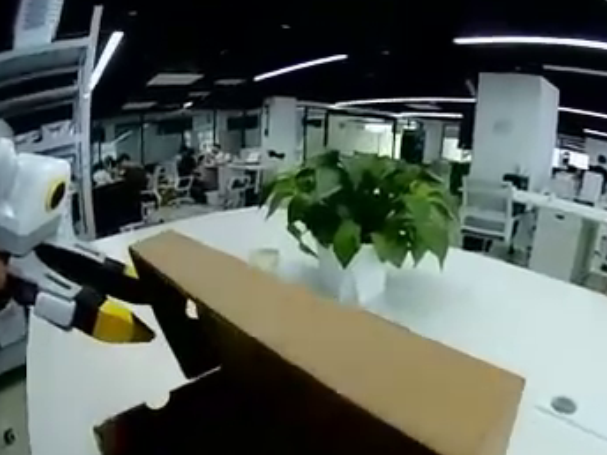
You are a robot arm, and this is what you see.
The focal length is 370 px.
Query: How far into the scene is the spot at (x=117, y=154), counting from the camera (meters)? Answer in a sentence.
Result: The spot at (x=117, y=154) appears at a camera distance of 6.00 metres.
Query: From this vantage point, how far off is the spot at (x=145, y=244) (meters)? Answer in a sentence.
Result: The range from the camera to the spot at (x=145, y=244) is 0.27 metres.
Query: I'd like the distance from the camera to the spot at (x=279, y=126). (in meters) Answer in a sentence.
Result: The spot at (x=279, y=126) sits 6.63 metres from the camera.
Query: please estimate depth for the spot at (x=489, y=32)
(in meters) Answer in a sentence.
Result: From where the picture was taken, the spot at (x=489, y=32) is about 3.37 metres away.
